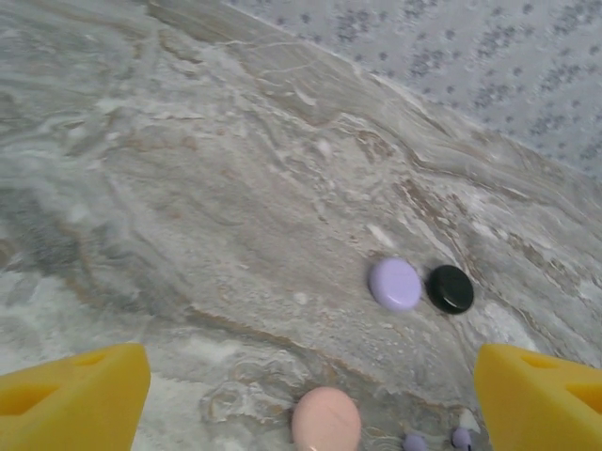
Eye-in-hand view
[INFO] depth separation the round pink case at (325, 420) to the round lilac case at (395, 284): 79 mm
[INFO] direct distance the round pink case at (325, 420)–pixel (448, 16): 469 mm
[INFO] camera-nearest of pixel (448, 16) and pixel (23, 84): Pixel (23, 84)
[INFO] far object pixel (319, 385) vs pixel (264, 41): Pixel (264, 41)
